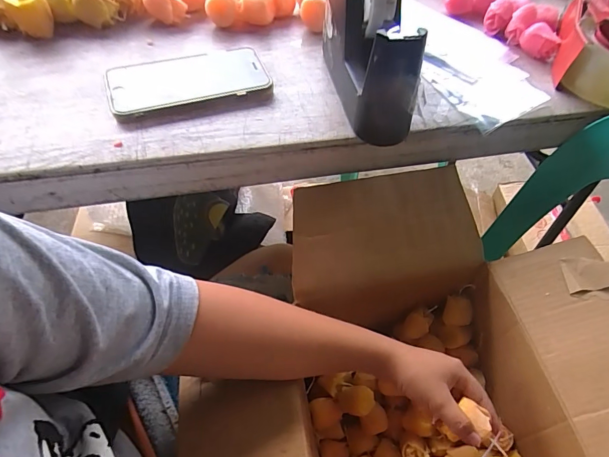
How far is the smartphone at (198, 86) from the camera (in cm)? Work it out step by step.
Edge pixels: (107, 94), (265, 69)
Physical span parallel to the image plane ≈ 16.6 cm
Span in the image = √((265 - 107)² + (94 - 69)²) = 160 px
Focal length ≈ 400 px
Distance = focal length · physical span / span in the image = 400 · 16.6 / 160 = 41.5 cm
